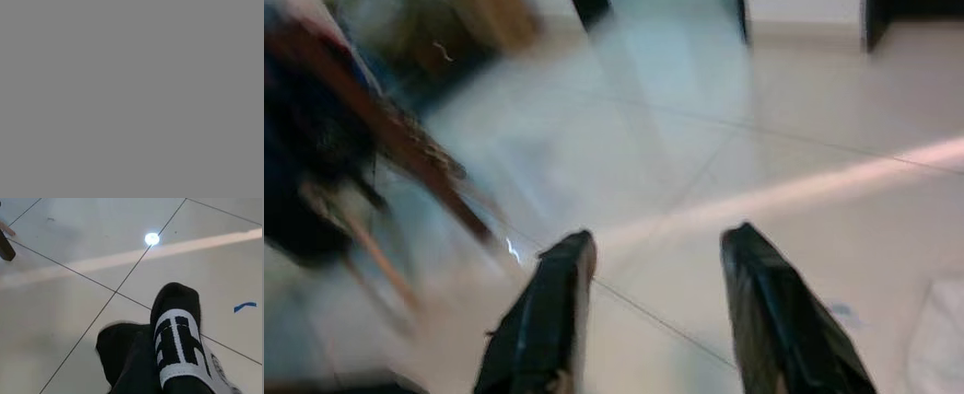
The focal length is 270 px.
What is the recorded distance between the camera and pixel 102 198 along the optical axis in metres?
1.172

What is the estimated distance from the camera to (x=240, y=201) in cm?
113.3

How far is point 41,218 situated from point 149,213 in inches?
17.69

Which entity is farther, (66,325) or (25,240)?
(25,240)

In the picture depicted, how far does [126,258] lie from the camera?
99.3cm

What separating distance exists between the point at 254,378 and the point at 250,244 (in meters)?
0.514

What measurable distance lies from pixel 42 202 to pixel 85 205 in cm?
19.3

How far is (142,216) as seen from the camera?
1.103 meters

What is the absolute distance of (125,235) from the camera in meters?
1.053

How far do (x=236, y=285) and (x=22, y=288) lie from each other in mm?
750

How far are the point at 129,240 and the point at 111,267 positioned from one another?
0.146m

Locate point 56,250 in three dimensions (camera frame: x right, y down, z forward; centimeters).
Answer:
(-28.2, -17.2, 102.5)

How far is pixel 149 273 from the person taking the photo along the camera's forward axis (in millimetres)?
955

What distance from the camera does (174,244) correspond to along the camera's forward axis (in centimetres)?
101.9

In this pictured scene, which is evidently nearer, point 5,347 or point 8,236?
point 5,347

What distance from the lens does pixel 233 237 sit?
3.375 ft

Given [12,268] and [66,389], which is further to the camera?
[12,268]

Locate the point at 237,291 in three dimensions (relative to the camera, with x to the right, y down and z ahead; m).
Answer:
(0.366, -0.015, 0.906)

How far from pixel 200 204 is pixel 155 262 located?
0.364 metres

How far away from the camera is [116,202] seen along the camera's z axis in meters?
1.154

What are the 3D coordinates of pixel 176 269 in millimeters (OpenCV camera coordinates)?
(167, -94, 959)
